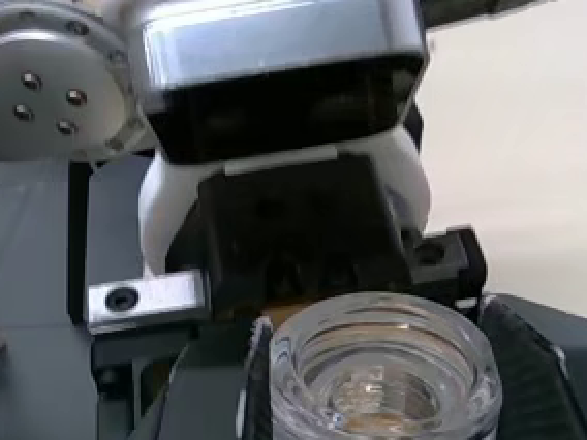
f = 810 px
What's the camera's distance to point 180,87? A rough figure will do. 10 centimeters.
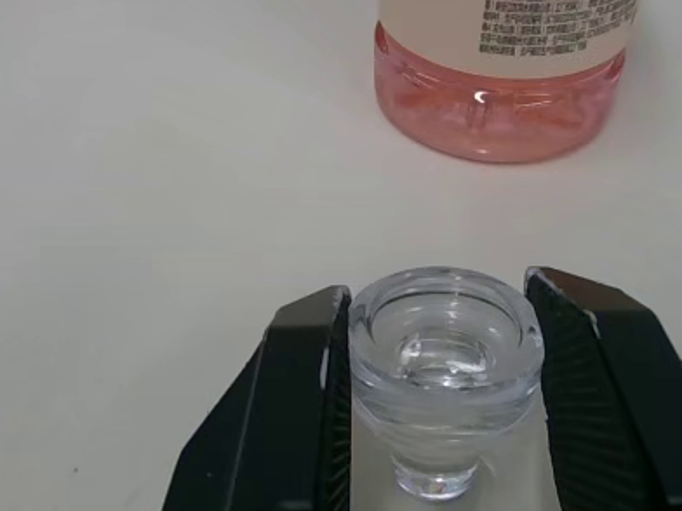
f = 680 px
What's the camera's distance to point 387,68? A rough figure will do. 16 centimeters.
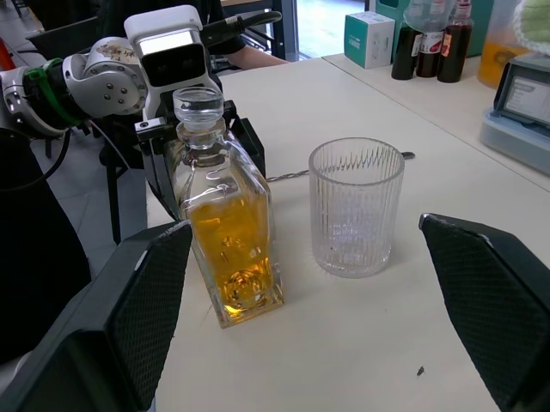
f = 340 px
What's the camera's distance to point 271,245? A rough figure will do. 23 centimeters.
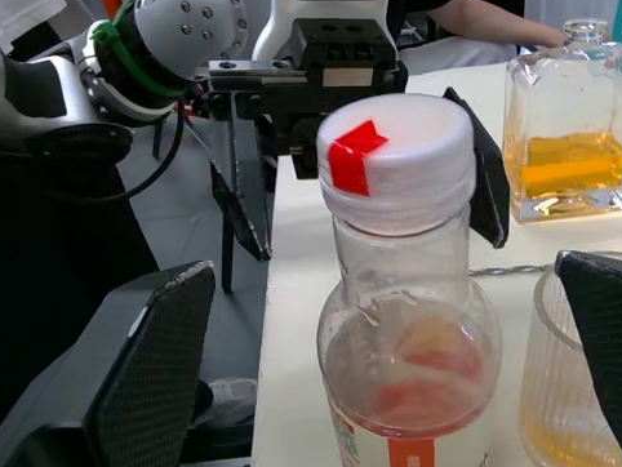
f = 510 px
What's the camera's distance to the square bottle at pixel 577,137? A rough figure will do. 36 centimeters.
